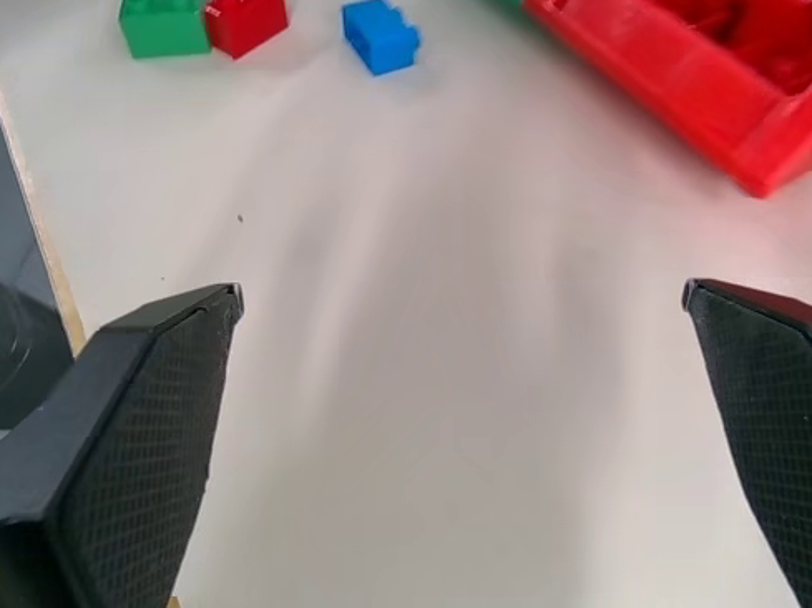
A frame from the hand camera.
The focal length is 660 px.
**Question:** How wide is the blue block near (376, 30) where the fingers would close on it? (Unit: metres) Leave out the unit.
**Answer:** 0.023

